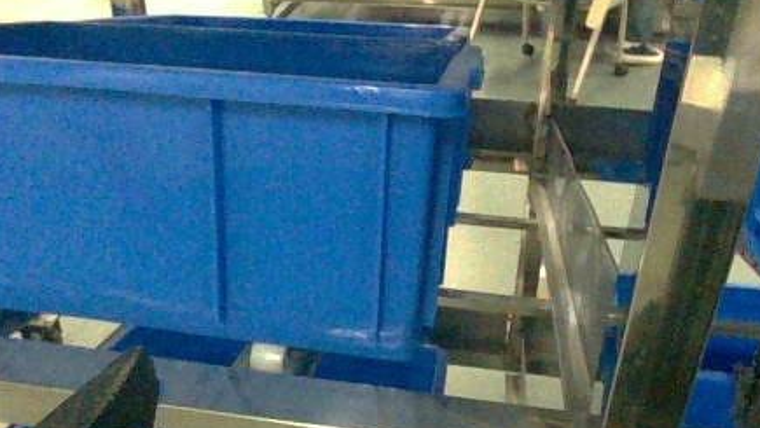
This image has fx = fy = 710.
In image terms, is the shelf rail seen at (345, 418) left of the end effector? yes
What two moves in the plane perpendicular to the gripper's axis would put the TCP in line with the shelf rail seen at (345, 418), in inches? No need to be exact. You'd move 1 in left and 9 in down.
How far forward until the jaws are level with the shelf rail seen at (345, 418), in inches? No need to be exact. That'd be 8 in.
